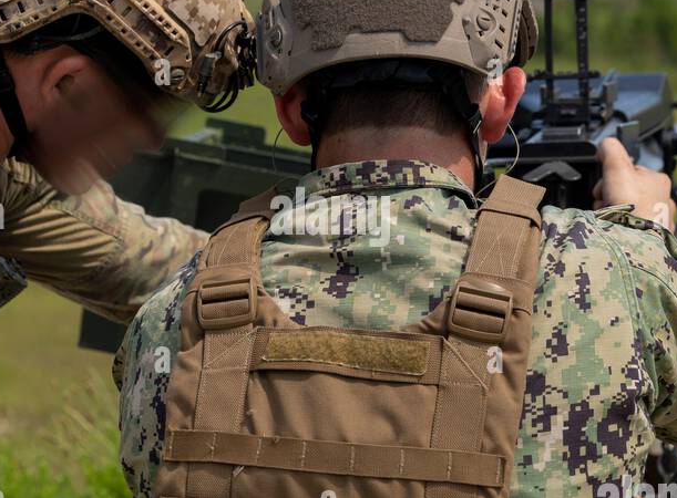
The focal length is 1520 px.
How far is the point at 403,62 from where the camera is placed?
2.72 meters

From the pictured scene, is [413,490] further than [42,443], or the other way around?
[42,443]

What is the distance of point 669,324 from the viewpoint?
2.70m

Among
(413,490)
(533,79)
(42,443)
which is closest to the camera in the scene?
(413,490)

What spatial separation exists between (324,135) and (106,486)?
138 inches

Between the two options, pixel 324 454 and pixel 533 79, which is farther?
pixel 533 79

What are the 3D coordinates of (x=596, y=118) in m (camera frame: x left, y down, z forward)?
(-0.64, -0.32, 3.78)

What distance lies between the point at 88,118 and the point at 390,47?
1.04 meters

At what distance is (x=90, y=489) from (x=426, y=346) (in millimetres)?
3805

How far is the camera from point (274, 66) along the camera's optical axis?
282cm

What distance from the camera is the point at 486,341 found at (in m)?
2.50

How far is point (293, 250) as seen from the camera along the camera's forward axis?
8.83ft

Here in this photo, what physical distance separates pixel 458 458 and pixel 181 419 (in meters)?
0.47

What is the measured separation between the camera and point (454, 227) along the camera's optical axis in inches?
105

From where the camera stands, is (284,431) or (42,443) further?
(42,443)

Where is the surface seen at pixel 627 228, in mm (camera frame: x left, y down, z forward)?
(-534, -38, 2816)

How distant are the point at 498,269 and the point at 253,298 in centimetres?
41

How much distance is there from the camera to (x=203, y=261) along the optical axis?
2.69m

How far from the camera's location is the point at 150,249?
4.25 m

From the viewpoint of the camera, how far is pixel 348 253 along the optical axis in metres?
2.66

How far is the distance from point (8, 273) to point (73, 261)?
8.7 inches

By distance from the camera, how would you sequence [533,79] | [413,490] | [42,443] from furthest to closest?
[42,443] > [533,79] > [413,490]

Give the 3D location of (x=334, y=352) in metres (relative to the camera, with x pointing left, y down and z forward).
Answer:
(0.01, 0.17, 2.51)
